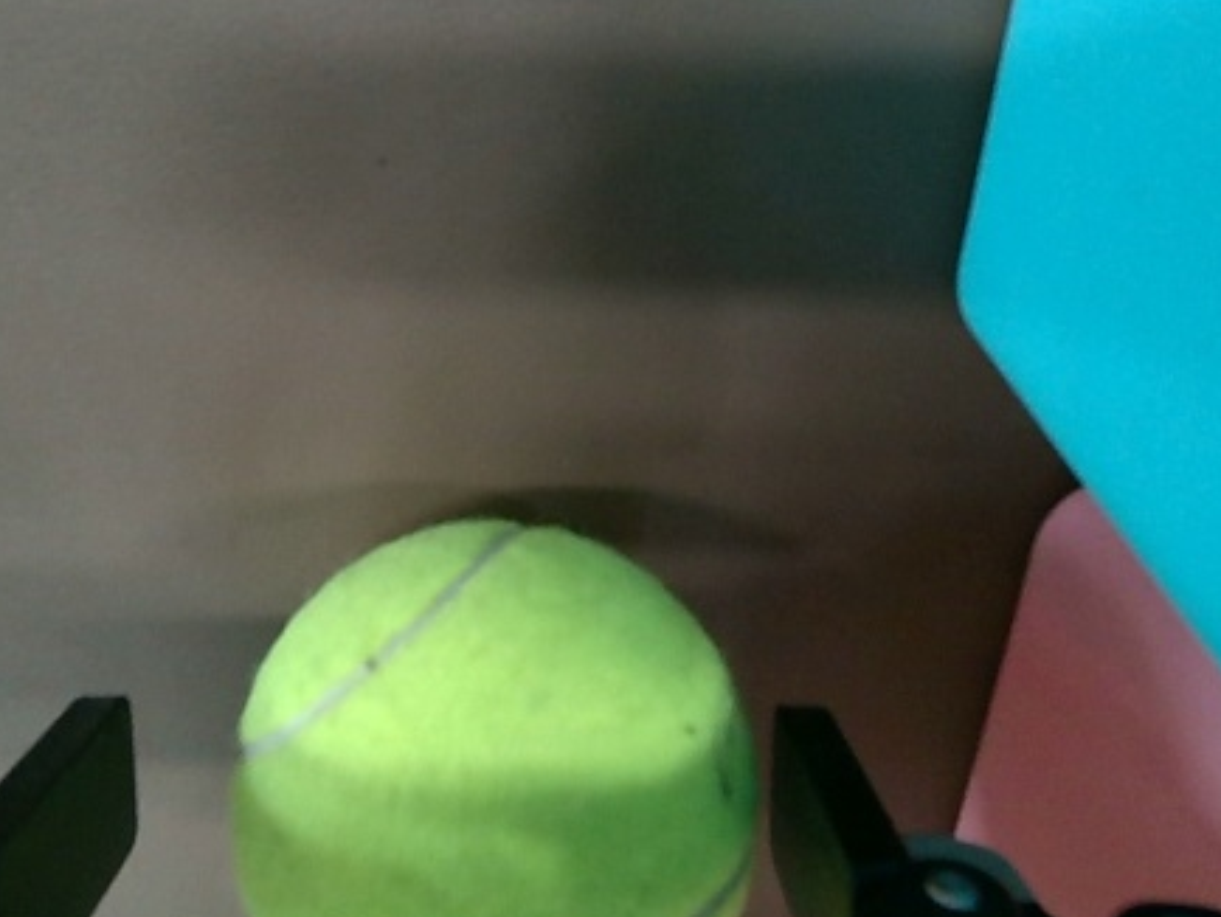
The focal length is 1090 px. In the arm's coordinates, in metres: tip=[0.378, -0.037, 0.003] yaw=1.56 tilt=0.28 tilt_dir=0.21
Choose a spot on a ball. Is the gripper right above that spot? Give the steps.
Ball: at (502, 783)
Where the gripper would land: (460, 701)
Gap right in the picture ≈ 0.005 m
Gap up in the picture ≈ 0.026 m (measured in the arm's xy plane; from this camera angle, the point appears below the landing spot)
Picture right, in the arm's axes = (cos(yaw), sin(yaw)) = (cos(1.56), sin(1.56)) = (0.011, 1.000)
Picture up, in the arm's axes = (-sin(yaw), cos(yaw)) = (-1.000, 0.011)
Move = gap right * picture right + gap up * picture up = 0.005 * (0.011, 1.000) + 0.026 * (-1.000, 0.011) = (-0.026, 0.005) m
Target = tip + move = (0.378, -0.037) + (-0.026, 0.005) = (0.352, -0.032) m
Length of the move = sqrt((-0.026)^2 + 0.005^2) = 0.026 m
Lined up (within 0.02 m)? 0.026 >= 0.02, so no
